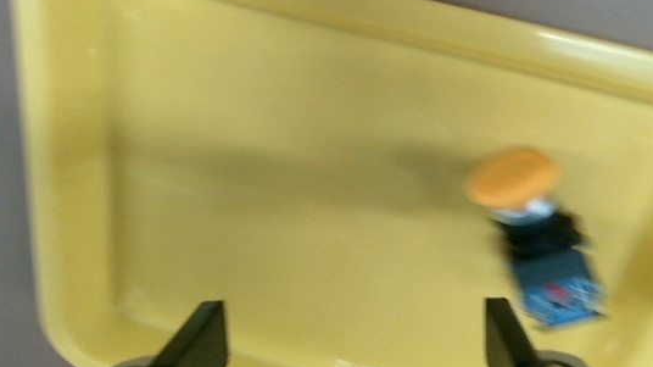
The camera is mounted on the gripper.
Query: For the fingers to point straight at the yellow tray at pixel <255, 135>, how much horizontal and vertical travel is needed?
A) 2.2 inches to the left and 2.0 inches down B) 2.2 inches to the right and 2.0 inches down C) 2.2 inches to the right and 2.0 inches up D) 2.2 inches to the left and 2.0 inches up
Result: D
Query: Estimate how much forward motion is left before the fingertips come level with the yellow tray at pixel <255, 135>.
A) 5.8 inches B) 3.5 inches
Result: B
